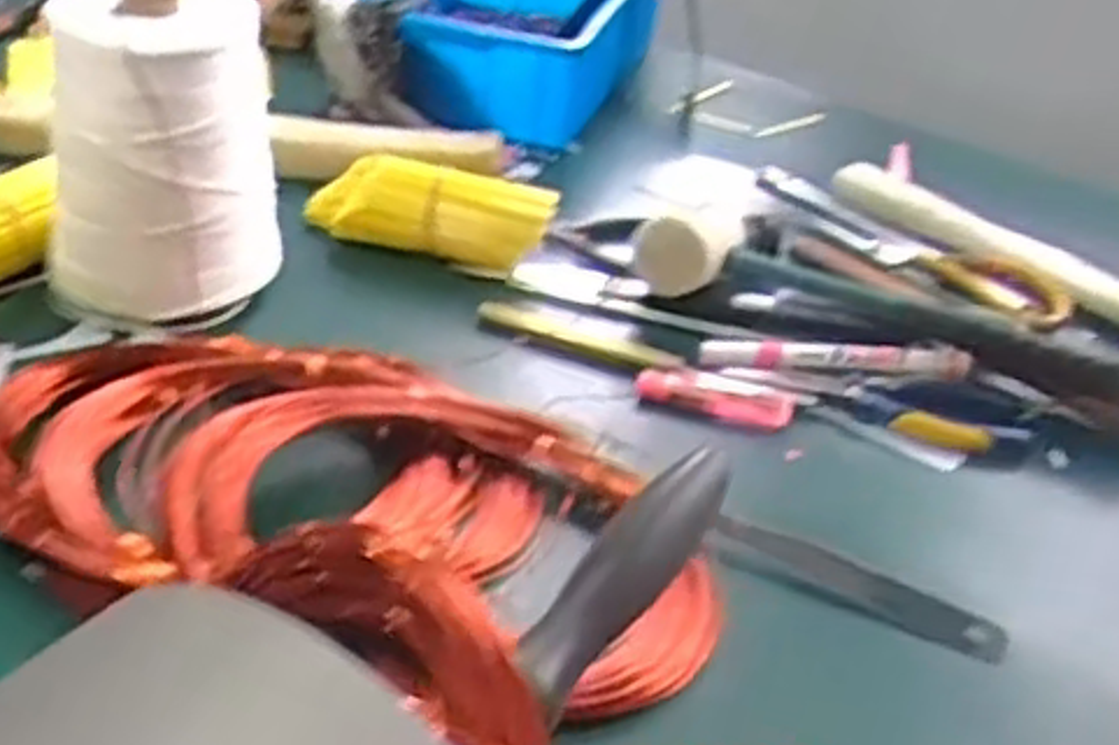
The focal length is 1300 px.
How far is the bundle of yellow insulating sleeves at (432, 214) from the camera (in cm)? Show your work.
Edges: (318, 188), (542, 237)
Real size across the view ≈ 13.7 cm
Size in pixels = √((542 - 318)² + (237 - 188)²) = 229 px
Depth = focal length × real size / size in pixels = 1300 × 13.7 / 229 = 77.8 cm
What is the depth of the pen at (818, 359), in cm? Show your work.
Edges: (697, 352), (973, 364)
Real size across the view ≈ 14.9 cm
Size in pixels = √((973 - 697)² + (364 - 352)²) = 276 px
Depth = focal length × real size / size in pixels = 1300 × 14.9 / 276 = 70.2 cm
